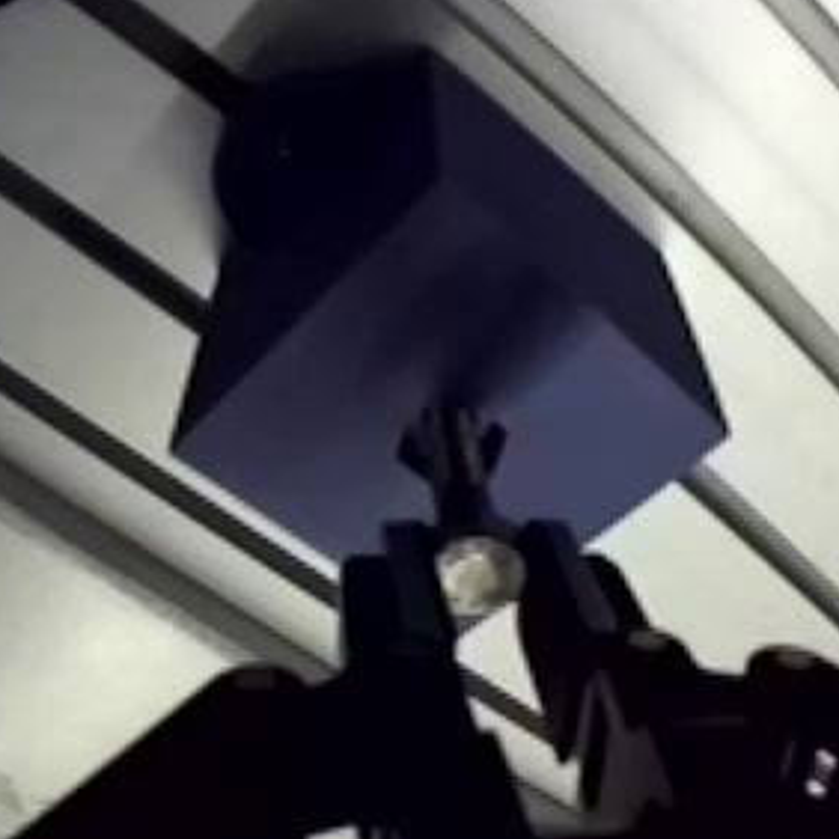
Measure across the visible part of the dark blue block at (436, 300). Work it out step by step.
Actual size ≈ 9.5 cm
Opposite edges: (213, 319), (667, 282)
Size in pixels = sqrt((667 - 213)^2 + (319 - 282)^2) = 456 px
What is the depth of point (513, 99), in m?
0.23
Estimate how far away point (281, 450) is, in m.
0.21
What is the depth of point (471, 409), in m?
0.20
